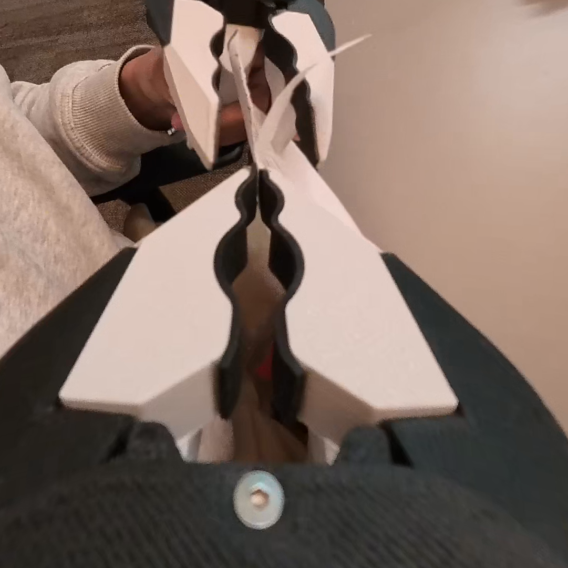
Question: What's the camera-distance offset of pixel <245, 2> beyond pixel <296, 231>, in inches? Answer in a sentence.
Answer: The extra depth of pixel <245, 2> over pixel <296, 231> is 4.0 in.

Question: How far away from the viewer does pixel <104, 229> sit, in inches? Answer in a sentence.
Answer: Pixel <104, 229> lies at roughly 13.1 in from the camera.

Question: Please tell me the depth of pixel <52, 97> as seen from the camera. Give it in inches. Answer in a sentence.
Answer: The photo places pixel <52, 97> at a depth of 12.5 in.

